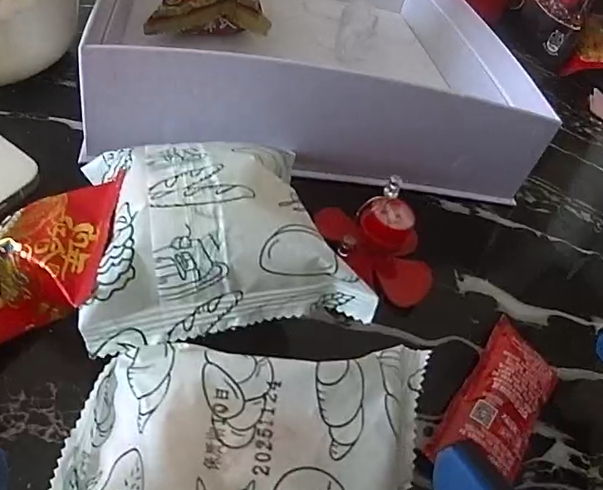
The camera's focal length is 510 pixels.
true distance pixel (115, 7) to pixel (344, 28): 14.7 centimeters
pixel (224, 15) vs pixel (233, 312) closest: pixel (233, 312)
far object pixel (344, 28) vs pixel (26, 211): pixel (344, 28)
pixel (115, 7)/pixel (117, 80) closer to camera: pixel (117, 80)
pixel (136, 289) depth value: 13.4 centimeters
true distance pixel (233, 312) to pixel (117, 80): 10.6 centimeters
